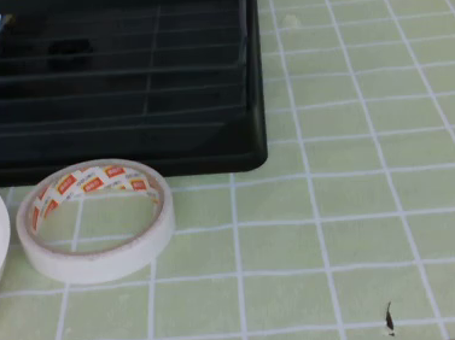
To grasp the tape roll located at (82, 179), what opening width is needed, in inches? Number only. 3.5
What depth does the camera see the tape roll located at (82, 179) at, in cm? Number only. 45.5
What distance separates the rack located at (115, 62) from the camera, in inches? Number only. 21.5
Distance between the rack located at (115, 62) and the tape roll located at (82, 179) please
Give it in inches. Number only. 5.1
